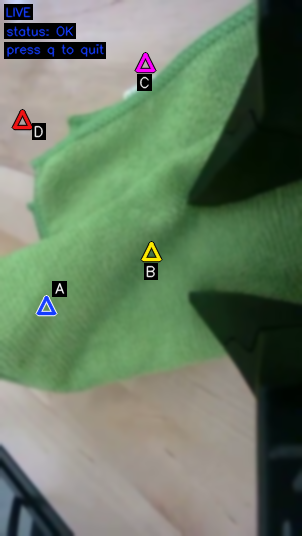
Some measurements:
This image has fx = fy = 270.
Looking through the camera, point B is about one hundred fifteen millimetres away.
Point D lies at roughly one hundred ninety-seven millimetres from the camera.
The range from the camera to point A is one hundred eleven millimetres.
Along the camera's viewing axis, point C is one hundred forty-four millimetres out.
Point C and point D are one hundred six millimetres apart.
